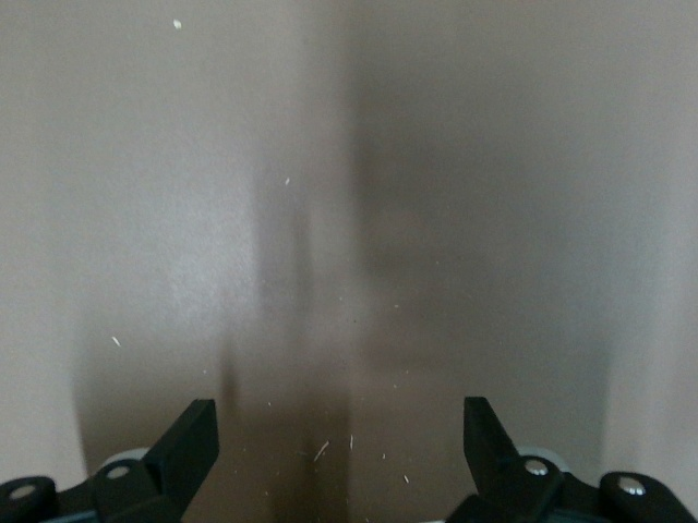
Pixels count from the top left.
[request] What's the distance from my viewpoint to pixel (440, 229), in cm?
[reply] About 27.3 cm from the camera.
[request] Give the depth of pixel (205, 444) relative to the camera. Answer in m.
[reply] I'd estimate 0.144 m.
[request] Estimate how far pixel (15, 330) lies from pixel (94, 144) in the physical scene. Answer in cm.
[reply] It comes to 12.3 cm.
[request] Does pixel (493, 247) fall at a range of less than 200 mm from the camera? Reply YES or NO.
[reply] NO
